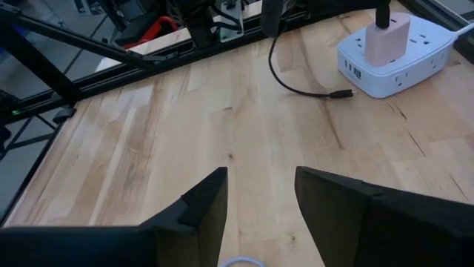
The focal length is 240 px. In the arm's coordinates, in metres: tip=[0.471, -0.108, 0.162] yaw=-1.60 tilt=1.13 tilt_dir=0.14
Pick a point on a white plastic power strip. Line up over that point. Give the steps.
White plastic power strip: at (385, 78)
Going straight down, the gripper lands: below the image
Error right in the image: about 0.132 m
Error up in the image: about 0.180 m
Image right, in the arm's axes = (cos(yaw), sin(yaw)) = (cos(-1.60), sin(-1.60)) = (-0.029, -1.000)
Image up, in the arm's axes = (-sin(yaw), cos(yaw)) = (1.000, -0.029)
Move = error right * image right + error up * image up = 0.132 * (-0.029, -1.000) + 0.180 * (1.000, -0.029) = (0.176, -0.137) m
New position = tip + move = (0.471, -0.108) + (0.176, -0.137) = (0.647, -0.245) m
Length of the move = sqrt(0.176^2 + (-0.137)^2) = 0.223 m
Lined up to begin with (within 0.02 m)? 0.223 >= 0.02, so no
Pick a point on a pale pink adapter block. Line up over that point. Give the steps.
Pale pink adapter block: at (389, 37)
Going straight down, the gripper lands: below the image
Error right in the image: about 0.140 m
Error up in the image: about 0.201 m
Image right, in the arm's axes = (cos(yaw), sin(yaw)) = (cos(-1.60), sin(-1.60)) = (-0.029, -1.000)
Image up, in the arm's axes = (-sin(yaw), cos(yaw)) = (1.000, -0.029)
Move = error right * image right + error up * image up = 0.140 * (-0.029, -1.000) + 0.201 * (1.000, -0.029) = (0.197, -0.146) m
New position = tip + move = (0.471, -0.108) + (0.197, -0.146) = (0.668, -0.254) m
Length of the move = sqrt(0.197^2 + (-0.146)^2) = 0.245 m
Lined up to begin with (within 0.02 m)? 0.245 >= 0.02, so no
